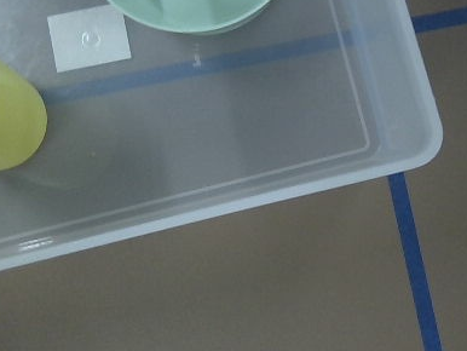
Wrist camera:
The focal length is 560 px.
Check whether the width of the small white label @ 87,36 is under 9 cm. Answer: Yes
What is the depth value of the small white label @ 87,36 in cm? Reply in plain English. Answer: That's 33.2 cm.
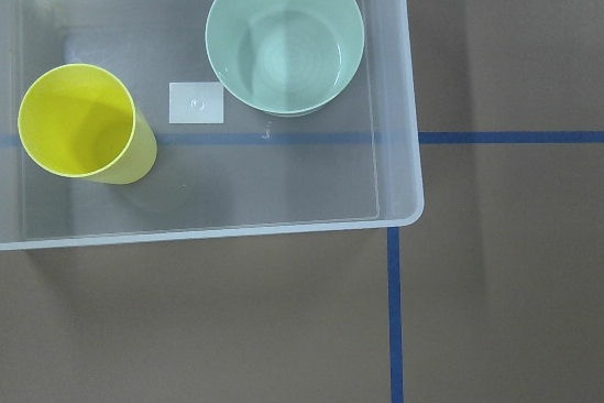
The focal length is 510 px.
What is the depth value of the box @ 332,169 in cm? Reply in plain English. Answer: That's 42.4 cm.
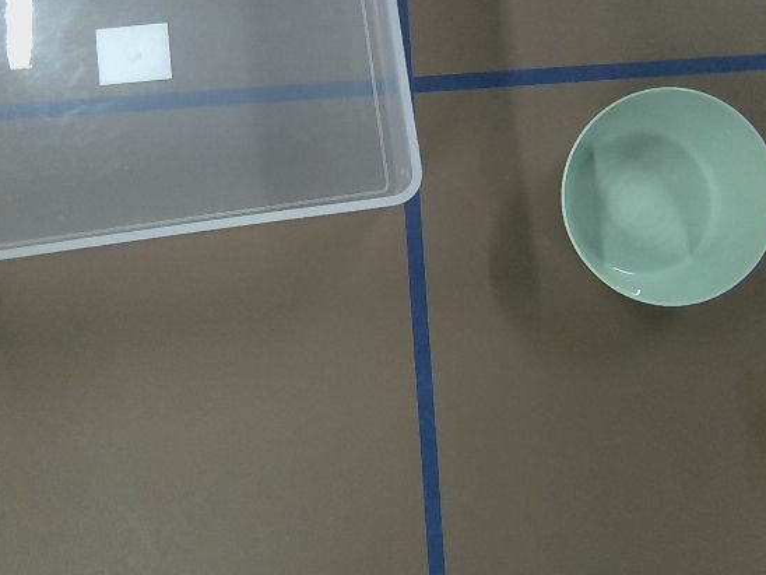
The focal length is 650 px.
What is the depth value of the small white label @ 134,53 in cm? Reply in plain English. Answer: That's 39.8 cm.
